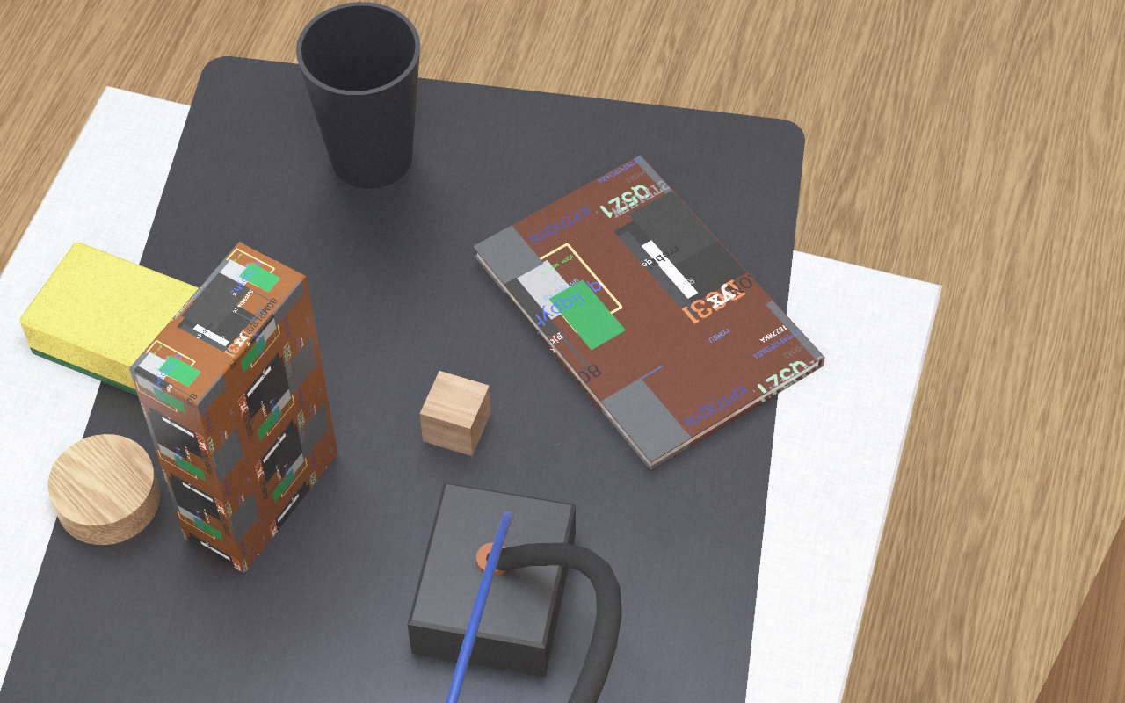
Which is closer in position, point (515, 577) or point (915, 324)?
point (515, 577)

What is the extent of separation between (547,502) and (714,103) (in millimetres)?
1296

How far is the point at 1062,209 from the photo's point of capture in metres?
2.242

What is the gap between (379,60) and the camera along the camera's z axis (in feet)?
4.080

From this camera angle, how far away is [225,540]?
3.585ft

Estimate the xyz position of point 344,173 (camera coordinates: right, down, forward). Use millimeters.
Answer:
(-135, -110, 1256)

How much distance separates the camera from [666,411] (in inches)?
45.74

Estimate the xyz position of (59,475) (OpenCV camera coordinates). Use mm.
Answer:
(-279, 69, 1124)

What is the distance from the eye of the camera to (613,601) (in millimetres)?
936

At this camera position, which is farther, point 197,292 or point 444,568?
point 444,568

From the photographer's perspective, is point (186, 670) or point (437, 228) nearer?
point (186, 670)

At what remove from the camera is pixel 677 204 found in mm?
1244

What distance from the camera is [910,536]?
201.7 cm

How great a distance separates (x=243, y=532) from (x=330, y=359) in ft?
0.474

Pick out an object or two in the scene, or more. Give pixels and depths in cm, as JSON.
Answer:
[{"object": "book", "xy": [647, 311], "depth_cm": 120.0}, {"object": "cylinder", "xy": [104, 489], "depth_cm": 111.9}]

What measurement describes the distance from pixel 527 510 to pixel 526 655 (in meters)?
0.080

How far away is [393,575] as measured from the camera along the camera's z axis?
111.6 centimetres

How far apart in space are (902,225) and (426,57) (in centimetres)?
58.5
